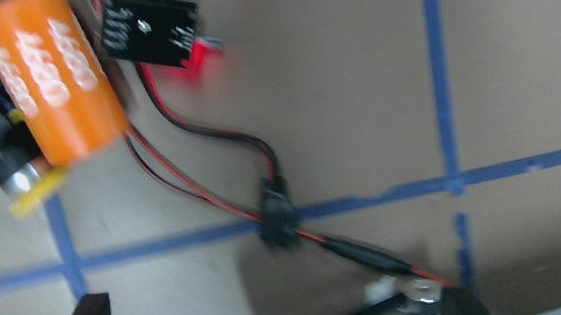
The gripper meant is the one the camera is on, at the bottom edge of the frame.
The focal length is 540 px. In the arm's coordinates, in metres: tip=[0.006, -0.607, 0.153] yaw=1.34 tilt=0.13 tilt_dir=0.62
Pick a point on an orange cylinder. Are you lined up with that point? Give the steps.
Orange cylinder: pixel (29, 31)
Where the gripper would land: (224, 156)
Gap right in the image: about -0.095 m
Gap up in the image: about 0.076 m
Image right, in the arm's axes = (cos(yaw), sin(yaw)) = (cos(1.34), sin(1.34)) = (0.229, 0.973)
Image up, in the arm's axes = (-sin(yaw), cos(yaw)) = (-0.973, 0.229)
Move = gap right * image right + gap up * image up = -0.095 * (0.229, 0.973) + 0.076 * (-0.973, 0.229) = (-0.096, -0.075) m
Target = tip + move = (0.006, -0.607) + (-0.096, -0.075) = (-0.090, -0.682) m
Length of the move = sqrt((-0.096)^2 + (-0.075)^2) = 0.122 m
Lined up (within 0.02 m)? 0.122 >= 0.02, so no
